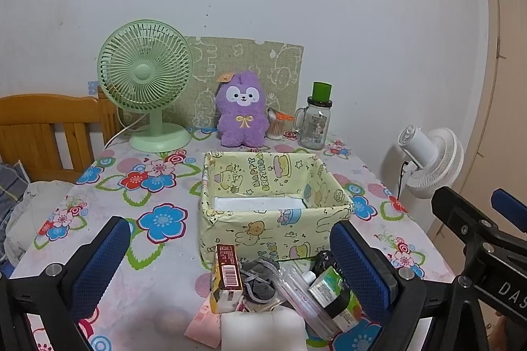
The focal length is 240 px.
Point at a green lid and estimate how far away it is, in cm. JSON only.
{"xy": [320, 89], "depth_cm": 60.4}
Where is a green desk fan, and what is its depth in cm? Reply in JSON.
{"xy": [144, 62], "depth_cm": 45.8}
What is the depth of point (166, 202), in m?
0.422
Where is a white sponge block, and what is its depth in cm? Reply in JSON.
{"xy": [263, 341], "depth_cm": 18.5}
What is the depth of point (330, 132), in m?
0.803
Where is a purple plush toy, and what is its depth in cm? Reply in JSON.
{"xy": [243, 123], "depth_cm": 62.9}
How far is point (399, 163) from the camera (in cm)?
87.9
